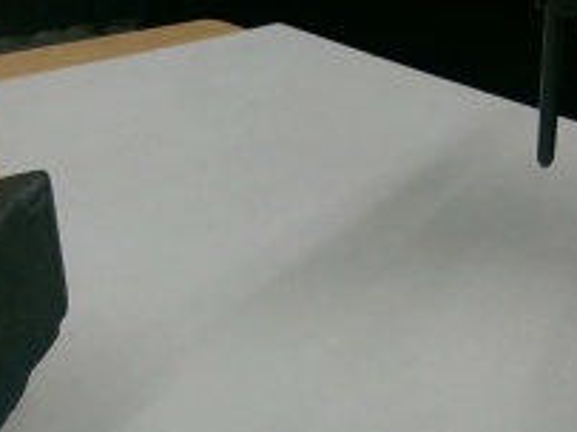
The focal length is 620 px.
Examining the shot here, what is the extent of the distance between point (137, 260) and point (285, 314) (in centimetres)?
7.6

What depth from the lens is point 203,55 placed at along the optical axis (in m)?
0.575

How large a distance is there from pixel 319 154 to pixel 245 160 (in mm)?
56

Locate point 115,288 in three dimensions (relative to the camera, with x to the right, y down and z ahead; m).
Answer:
(-0.077, 0.032, 0.273)

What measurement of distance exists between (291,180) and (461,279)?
124 mm

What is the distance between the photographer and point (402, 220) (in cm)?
36.7

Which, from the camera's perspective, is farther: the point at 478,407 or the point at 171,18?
the point at 171,18

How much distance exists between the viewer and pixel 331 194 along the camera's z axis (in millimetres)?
381

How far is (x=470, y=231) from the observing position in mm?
368

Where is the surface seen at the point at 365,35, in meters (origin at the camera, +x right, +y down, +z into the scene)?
(0.133, -0.312, 1.069)

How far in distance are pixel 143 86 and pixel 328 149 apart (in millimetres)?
159

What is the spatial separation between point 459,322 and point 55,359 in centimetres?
17.9

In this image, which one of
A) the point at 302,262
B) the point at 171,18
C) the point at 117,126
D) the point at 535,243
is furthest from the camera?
the point at 171,18

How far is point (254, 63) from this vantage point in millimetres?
577

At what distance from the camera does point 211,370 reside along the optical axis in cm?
23.9

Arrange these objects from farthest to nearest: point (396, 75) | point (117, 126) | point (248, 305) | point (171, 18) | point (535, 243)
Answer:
point (171, 18) > point (396, 75) > point (117, 126) > point (535, 243) > point (248, 305)

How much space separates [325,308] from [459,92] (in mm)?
385

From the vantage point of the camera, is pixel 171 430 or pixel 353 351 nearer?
pixel 171 430

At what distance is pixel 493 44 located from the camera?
0.899 meters

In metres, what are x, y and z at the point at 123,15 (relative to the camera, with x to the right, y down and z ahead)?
(-0.650, -0.791, 2.429)

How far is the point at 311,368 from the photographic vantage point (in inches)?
9.83

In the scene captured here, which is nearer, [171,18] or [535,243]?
[535,243]

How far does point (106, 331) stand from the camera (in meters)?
0.250
